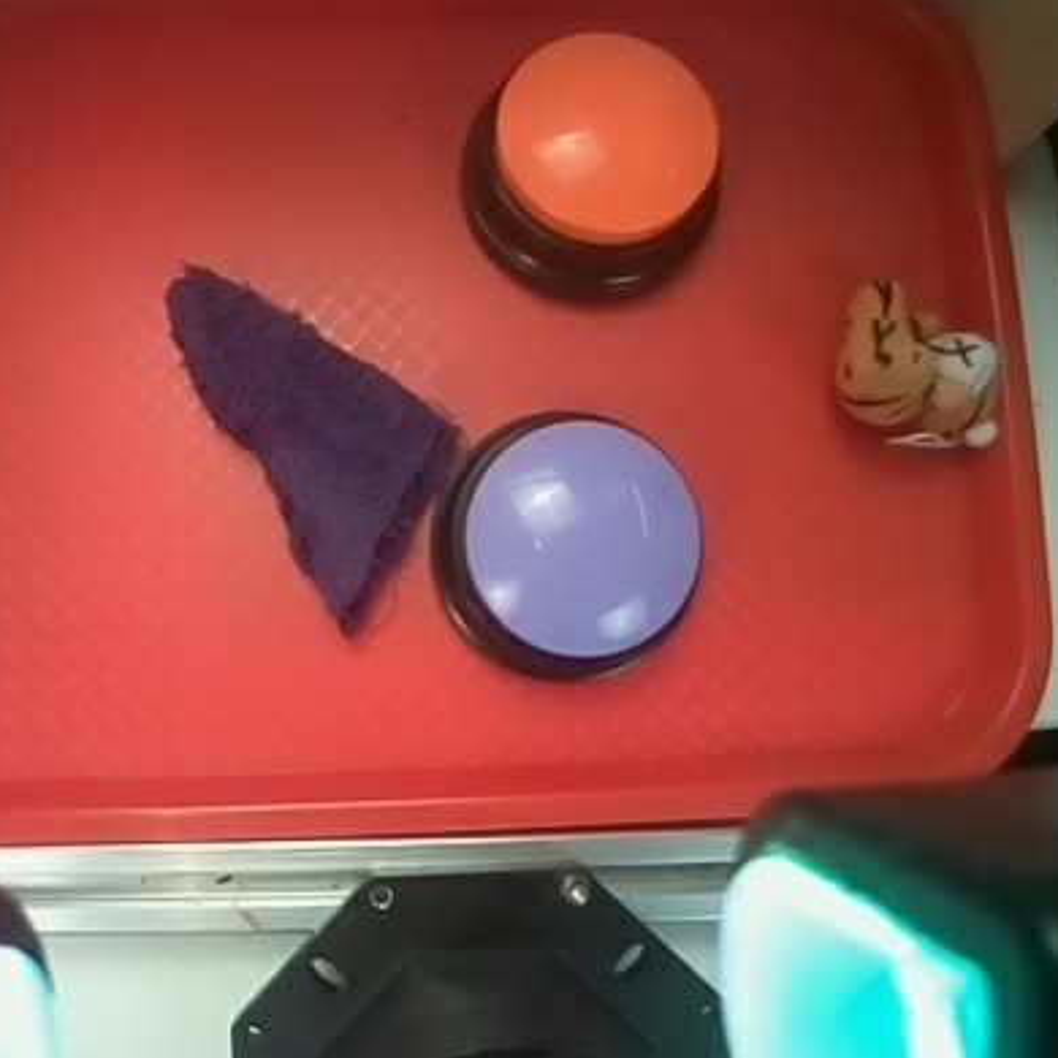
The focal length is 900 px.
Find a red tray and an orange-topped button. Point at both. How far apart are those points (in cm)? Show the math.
Red tray: pixel (74, 644), depth ≈ 29.4 cm
Orange-topped button: pixel (603, 128), depth ≈ 27.1 cm
Gap in the image plane ≈ 23.4 cm
Depth gap = 29.4 − 27.1 = 2.3 cm
Distance = √(gap in the image plane² + depth gap²) = √(23.4² + 2.3²) = 23.5 cm
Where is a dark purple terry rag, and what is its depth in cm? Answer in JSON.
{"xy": [356, 454], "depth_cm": 29.0}
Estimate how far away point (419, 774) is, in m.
0.290
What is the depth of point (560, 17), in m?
0.310
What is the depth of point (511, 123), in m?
0.273
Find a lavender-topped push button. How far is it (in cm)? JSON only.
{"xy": [568, 535], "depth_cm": 27.1}
